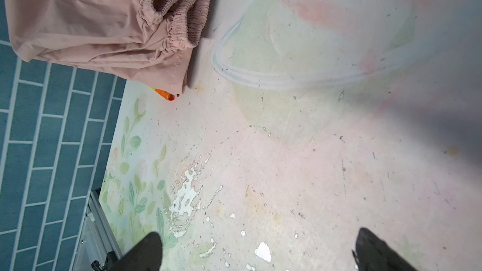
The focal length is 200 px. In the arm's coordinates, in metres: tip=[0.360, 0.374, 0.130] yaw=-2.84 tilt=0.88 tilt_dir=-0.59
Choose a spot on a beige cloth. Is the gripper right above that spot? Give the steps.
Beige cloth: pixel (108, 5)
Spot straight below the gripper: (328, 201)
Error right in the image: about -0.258 m
Error up in the image: about 0.245 m
Image right, in the arm's axes = (cos(yaw), sin(yaw)) = (cos(-2.84), sin(-2.84)) = (-0.955, -0.297)
Image up, in the arm's axes = (-sin(yaw), cos(yaw)) = (0.297, -0.955)
Move = error right * image right + error up * image up = -0.258 * (-0.955, -0.297) + 0.245 * (0.297, -0.955) = (0.319, -0.157) m
New position = tip + move = (0.360, 0.374) + (0.319, -0.157) = (0.679, 0.217) m
Distance to move = sqrt(0.319^2 + (-0.157)^2) = 0.356 m
Lined up (within 0.02 m)? 0.356 >= 0.02, so no
